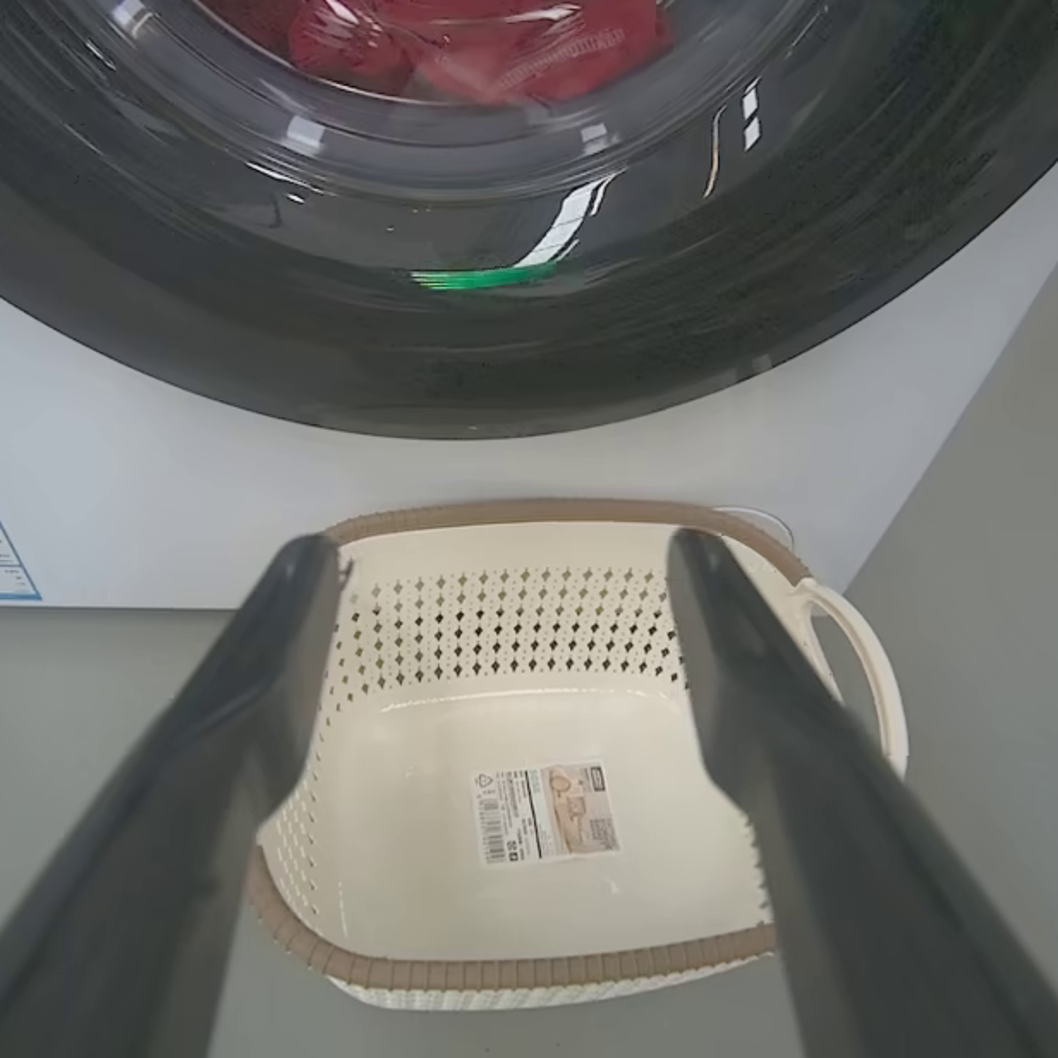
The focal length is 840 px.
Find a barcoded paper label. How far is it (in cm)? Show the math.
Location: (543, 811)
Edge pixels: (477, 820), (610, 806)
Size in pixels = √((610 - 477)² + (820 - 806)²) = 134 px
True size ≈ 8.0 cm
Depth = focal length · true size / size in pixels = 840 · 8.0 / 134 = 50.1 cm
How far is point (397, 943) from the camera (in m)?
0.438
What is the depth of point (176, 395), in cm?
40.7
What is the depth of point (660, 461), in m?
0.461
